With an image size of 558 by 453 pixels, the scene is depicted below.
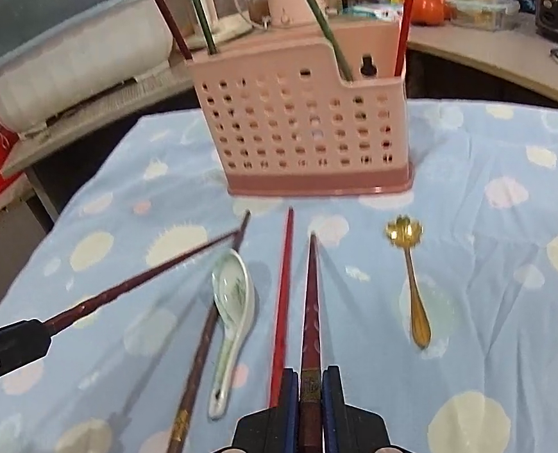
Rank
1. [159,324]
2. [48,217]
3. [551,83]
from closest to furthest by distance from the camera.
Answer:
[159,324], [551,83], [48,217]

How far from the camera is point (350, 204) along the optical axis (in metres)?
0.349

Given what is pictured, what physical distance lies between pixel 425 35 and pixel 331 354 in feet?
2.444

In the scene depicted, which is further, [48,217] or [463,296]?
[48,217]

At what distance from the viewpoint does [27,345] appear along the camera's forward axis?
0.505 ft

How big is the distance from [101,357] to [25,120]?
609 mm

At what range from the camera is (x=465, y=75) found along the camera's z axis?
2.432ft

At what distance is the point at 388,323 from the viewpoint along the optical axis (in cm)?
24.2

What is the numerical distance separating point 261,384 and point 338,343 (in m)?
0.055

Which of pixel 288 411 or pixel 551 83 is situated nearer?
pixel 288 411

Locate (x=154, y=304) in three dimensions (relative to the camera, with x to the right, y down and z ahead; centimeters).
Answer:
(-10.2, 6.1, 30.9)

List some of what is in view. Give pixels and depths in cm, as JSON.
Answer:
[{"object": "brown chopstick", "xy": [197, 373], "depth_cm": 24.5}, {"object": "white ceramic spoon", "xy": [233, 315], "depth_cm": 27.4}, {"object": "bright red chopstick", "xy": [282, 302], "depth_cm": 27.6}, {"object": "gold spoon", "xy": [412, 283], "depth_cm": 26.4}]

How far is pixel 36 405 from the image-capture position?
0.247 m

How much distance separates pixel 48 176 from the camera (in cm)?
66.8

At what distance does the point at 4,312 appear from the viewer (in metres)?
0.353

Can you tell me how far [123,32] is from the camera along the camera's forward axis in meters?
0.641

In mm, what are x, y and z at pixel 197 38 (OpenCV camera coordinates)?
(-193, -442, 845)

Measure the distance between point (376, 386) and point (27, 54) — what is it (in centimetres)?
75.7
